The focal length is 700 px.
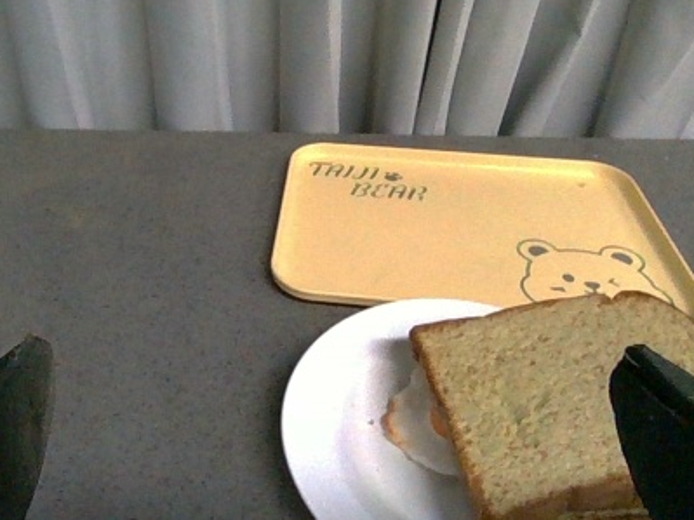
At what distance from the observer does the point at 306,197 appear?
60.7 cm

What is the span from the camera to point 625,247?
57.5 centimetres

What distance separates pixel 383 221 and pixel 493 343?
218 millimetres

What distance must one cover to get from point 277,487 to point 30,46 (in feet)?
1.590

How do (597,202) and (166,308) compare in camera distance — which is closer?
(166,308)

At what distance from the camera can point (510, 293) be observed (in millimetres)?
517

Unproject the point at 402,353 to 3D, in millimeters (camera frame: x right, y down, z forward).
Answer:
(33, 56, 433)

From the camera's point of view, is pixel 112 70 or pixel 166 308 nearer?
pixel 166 308

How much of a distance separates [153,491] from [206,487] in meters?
0.027

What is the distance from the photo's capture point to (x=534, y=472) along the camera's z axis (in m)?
0.329

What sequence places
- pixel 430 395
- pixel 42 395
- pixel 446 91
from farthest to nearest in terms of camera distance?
pixel 446 91 → pixel 430 395 → pixel 42 395

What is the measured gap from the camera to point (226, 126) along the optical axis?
0.708 m

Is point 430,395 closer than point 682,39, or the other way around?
point 430,395

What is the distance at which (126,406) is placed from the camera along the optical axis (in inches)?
15.68

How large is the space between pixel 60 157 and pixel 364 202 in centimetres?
30.5

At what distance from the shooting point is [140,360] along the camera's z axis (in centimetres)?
43.0

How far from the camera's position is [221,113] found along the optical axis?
0.696 metres

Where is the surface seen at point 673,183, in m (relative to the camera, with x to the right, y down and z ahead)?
(0.298, -0.071, 0.669)

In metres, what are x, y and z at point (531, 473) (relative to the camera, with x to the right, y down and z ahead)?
(0.081, 0.095, 0.328)

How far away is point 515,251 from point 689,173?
243mm

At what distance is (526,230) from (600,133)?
0.229 m

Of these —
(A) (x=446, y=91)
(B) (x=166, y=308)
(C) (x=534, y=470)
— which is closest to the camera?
(C) (x=534, y=470)

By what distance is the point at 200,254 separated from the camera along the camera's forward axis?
0.529 meters
